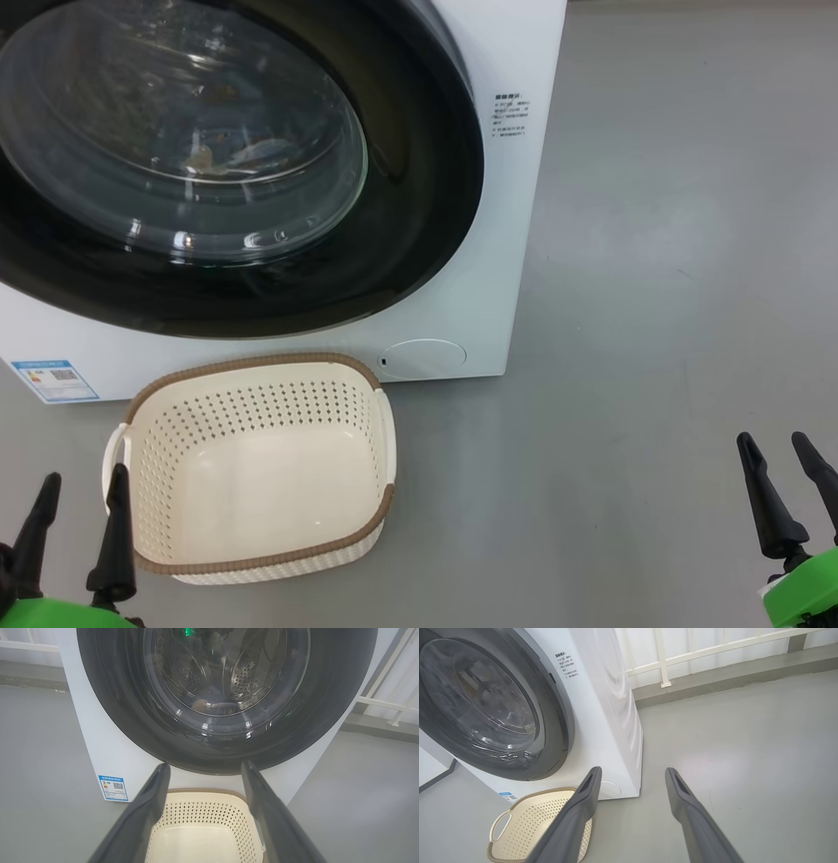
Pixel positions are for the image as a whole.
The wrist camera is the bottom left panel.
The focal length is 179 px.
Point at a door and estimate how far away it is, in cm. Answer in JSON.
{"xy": [116, 698], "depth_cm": 30.6}
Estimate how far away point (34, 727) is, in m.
0.696
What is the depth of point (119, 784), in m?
0.477
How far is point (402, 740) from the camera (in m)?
1.195
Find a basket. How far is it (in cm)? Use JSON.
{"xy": [202, 795], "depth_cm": 47.5}
